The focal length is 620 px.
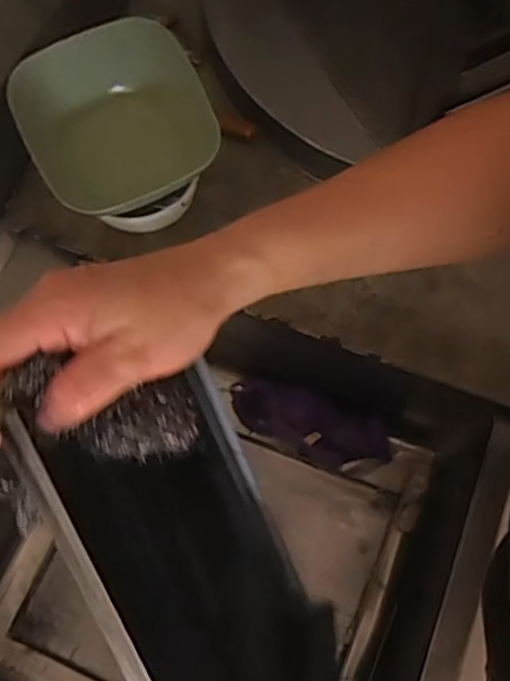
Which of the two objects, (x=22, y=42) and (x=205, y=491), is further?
(x=22, y=42)

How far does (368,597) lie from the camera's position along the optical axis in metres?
0.65

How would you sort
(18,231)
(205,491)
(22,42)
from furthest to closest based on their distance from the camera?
(22,42) > (18,231) > (205,491)

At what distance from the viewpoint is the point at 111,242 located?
0.58 meters

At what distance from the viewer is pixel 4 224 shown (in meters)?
0.58

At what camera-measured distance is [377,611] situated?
64.2 cm

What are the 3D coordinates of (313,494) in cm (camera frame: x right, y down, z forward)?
(6.5, 17.2, 68.1)

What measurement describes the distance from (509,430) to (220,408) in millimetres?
255

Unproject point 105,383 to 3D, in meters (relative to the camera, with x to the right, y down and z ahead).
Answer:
(-0.061, 0.018, 0.252)

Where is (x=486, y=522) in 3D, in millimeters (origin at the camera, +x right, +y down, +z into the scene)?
(199, 156, 520)

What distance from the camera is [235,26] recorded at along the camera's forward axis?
0.62m

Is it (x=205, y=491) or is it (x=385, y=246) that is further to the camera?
(x=205, y=491)

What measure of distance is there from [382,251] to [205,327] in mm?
107

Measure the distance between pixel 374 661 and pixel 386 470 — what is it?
197mm

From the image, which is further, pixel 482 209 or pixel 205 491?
pixel 205 491

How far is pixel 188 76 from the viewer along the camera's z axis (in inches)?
20.88

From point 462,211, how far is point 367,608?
48.1 cm

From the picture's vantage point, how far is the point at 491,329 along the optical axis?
53.4 centimetres

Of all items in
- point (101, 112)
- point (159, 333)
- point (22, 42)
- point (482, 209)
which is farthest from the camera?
point (22, 42)

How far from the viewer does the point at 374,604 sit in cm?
64.4

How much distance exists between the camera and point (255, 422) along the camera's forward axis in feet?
2.33

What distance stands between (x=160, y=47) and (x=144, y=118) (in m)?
0.06
